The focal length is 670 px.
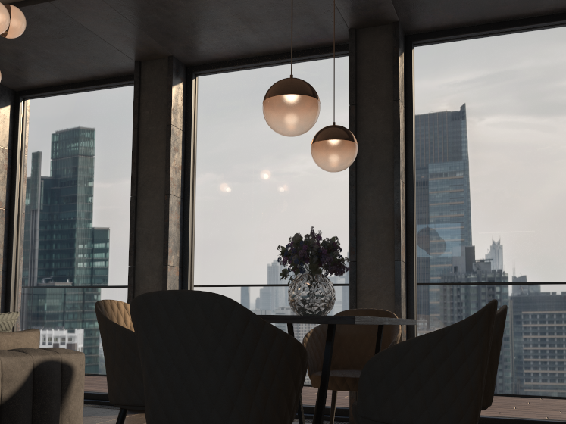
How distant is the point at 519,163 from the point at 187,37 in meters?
2.73

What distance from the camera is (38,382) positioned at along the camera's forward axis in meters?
3.06

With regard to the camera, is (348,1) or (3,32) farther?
(348,1)

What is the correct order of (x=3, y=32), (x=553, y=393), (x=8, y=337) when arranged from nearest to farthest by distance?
(x=8, y=337) → (x=3, y=32) → (x=553, y=393)

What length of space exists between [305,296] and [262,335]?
0.99 metres

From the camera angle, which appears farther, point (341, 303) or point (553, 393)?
point (341, 303)

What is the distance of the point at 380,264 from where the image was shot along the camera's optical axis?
4953mm

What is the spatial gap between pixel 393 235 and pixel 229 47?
2095mm

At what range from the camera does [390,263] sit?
194 inches

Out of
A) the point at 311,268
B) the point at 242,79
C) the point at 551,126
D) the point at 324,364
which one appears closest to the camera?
the point at 324,364

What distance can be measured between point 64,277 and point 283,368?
4.64m

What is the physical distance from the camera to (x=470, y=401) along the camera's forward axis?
2.22 m

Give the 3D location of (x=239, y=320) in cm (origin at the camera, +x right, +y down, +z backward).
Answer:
(-13, 31, -190)

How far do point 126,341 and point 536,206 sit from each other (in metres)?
3.41

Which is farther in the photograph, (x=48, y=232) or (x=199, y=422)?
(x=48, y=232)

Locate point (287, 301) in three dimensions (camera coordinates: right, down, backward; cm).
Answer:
(4, 73, -542)

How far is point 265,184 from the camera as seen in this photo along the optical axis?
18.5 feet

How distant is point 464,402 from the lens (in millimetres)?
2213

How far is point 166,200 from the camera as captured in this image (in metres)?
5.59

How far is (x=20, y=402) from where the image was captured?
292 cm

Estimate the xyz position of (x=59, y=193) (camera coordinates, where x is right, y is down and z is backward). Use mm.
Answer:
(-2137, -178, -6331)

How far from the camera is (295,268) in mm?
2971

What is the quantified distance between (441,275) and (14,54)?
4.00 metres
